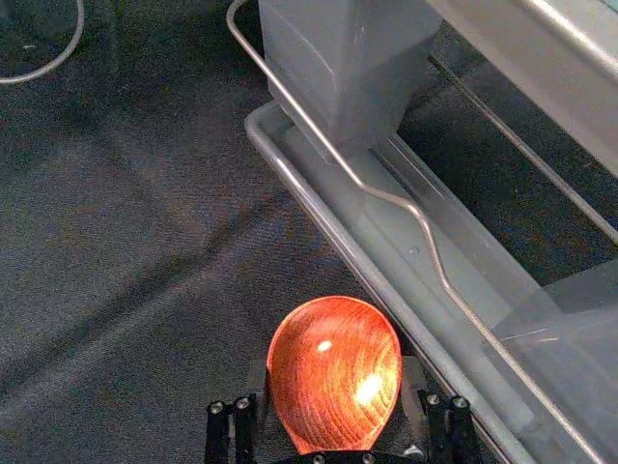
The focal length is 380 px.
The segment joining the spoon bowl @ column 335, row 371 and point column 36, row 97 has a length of 24.4 centimetres.
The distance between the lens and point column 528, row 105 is 25.3 centimetres.
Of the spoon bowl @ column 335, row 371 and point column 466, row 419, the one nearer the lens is point column 466, row 419.
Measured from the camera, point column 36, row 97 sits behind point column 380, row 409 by 6.7 centimetres.
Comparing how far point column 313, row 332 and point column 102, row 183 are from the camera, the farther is point column 102, row 183.
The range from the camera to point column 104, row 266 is 20.2 centimetres.
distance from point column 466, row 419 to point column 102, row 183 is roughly 21.6 centimetres
